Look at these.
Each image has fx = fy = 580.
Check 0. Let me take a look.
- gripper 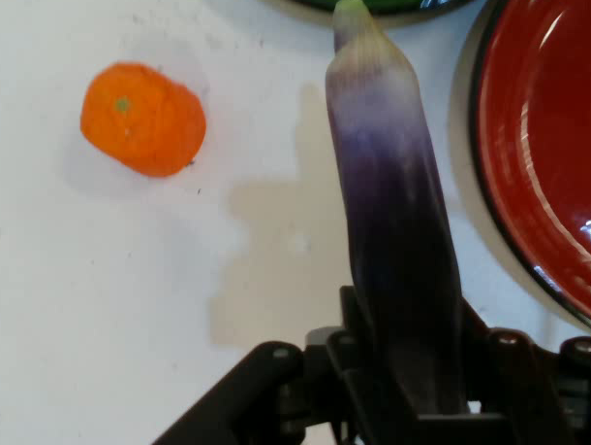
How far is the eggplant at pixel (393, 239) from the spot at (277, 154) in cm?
20.4
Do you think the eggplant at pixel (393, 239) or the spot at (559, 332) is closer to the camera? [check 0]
eggplant at pixel (393, 239)
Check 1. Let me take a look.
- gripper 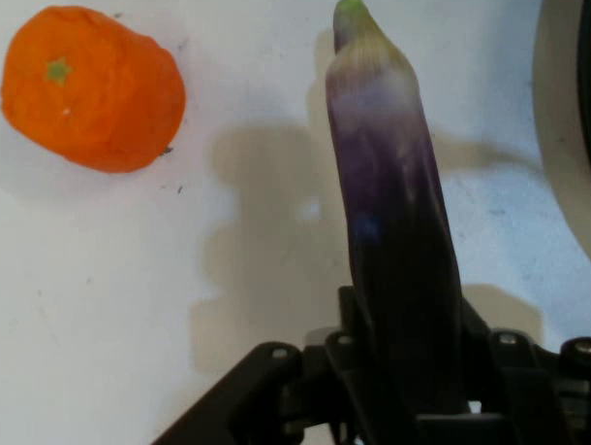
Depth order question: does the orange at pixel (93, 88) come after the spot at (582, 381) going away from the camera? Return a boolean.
true
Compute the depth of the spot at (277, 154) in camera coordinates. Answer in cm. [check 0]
34.6
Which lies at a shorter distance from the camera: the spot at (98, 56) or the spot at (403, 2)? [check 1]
spot at (98, 56)
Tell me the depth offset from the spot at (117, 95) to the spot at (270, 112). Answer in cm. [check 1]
4.0
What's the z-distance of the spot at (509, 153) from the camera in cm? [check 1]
23.3
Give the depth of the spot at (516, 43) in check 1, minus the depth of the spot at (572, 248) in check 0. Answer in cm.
-7.3
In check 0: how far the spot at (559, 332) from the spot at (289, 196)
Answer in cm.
16.3
